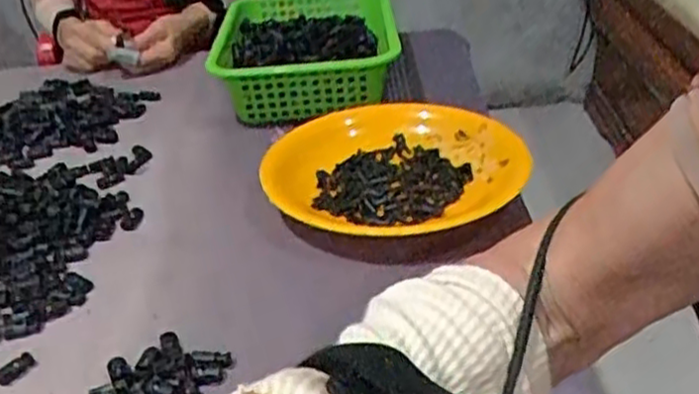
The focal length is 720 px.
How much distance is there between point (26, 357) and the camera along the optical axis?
1.728ft

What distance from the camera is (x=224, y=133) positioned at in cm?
82.0

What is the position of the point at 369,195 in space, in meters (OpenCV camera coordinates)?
(0.019, -0.001, 0.688)

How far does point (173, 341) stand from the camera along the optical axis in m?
0.525

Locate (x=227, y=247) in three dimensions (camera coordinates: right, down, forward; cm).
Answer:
(-10.4, 4.3, 61.2)

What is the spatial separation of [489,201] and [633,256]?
332 millimetres

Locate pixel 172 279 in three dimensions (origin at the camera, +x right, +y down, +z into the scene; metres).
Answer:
(-0.147, 0.069, 0.600)

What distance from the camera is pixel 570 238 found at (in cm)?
30.8

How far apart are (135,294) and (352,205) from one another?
0.694ft

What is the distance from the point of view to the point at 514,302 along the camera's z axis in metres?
0.314

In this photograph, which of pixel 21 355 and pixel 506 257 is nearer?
pixel 506 257

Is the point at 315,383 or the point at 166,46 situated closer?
the point at 315,383

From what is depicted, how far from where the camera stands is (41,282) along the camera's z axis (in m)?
0.599

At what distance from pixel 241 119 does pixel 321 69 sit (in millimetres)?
119

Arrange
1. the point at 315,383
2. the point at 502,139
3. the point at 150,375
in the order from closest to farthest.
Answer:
the point at 315,383
the point at 150,375
the point at 502,139

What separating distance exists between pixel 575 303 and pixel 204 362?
283 mm

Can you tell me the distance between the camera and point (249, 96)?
82.7 centimetres

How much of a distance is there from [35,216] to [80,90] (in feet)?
1.190

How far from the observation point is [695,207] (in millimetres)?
264

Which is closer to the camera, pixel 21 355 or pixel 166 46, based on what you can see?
pixel 21 355

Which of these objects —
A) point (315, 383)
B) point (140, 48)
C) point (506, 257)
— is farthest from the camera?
point (140, 48)

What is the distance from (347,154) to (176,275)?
22.5cm

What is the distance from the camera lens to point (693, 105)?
26.4 cm
